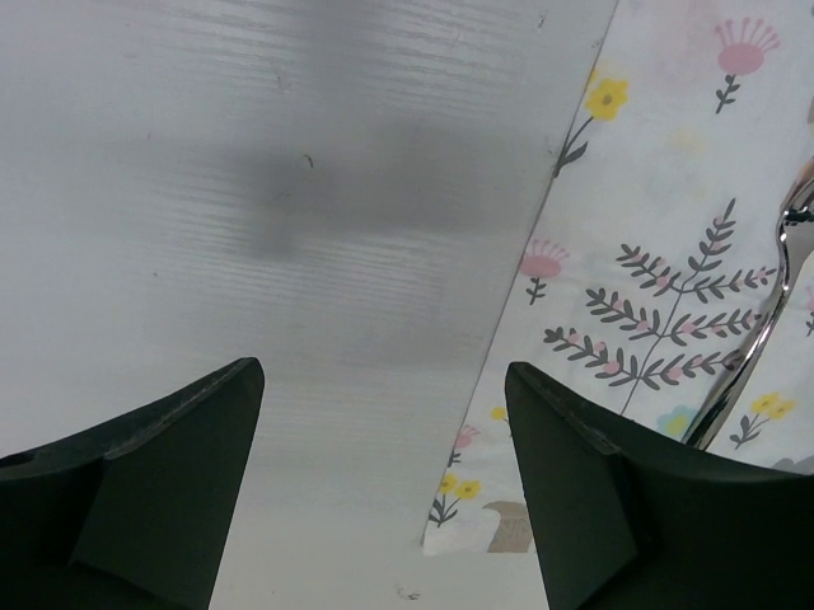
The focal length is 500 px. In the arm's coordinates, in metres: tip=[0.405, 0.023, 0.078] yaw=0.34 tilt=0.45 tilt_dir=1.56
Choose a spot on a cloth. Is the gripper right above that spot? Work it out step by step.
Cloth: pixel (645, 280)
Going straight down, the gripper lands at: (365, 293)
Gap right in the picture: about 0.120 m
Gap up in the picture: about -0.001 m
Picture right, in the arm's axes = (cos(yaw), sin(yaw)) = (cos(0.34), sin(0.34)) = (0.943, 0.333)
Picture up, in the arm's axes = (-sin(yaw), cos(yaw)) = (-0.333, 0.943)
Move = gap right * picture right + gap up * picture up = 0.120 * (0.943, 0.333) + (-0.001) * (-0.333, 0.943) = (0.113, 0.039) m
New position = tip + move = (0.405, 0.023) + (0.113, 0.039) = (0.518, 0.062) m
Length of the move = sqrt(0.113^2 + 0.039^2) = 0.120 m
Lined up (within 0.02 m)? 0.120 >= 0.02, so no
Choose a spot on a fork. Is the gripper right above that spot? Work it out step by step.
Fork: pixel (795, 223)
Going straight down, the gripper lands at: (365, 293)
Gap right in the picture: about 0.181 m
Gap up in the picture: about 0.023 m
Picture right, in the arm's axes = (cos(yaw), sin(yaw)) = (cos(0.34), sin(0.34)) = (0.943, 0.333)
Picture up, in the arm's axes = (-sin(yaw), cos(yaw)) = (-0.333, 0.943)
Move = gap right * picture right + gap up * picture up = 0.181 * (0.943, 0.333) + 0.023 * (-0.333, 0.943) = (0.163, 0.082) m
New position = tip + move = (0.405, 0.023) + (0.163, 0.082) = (0.568, 0.105) m
Length of the move = sqrt(0.163^2 + 0.082^2) = 0.182 m
Lined up (within 0.02 m)? 0.182 >= 0.02, so no
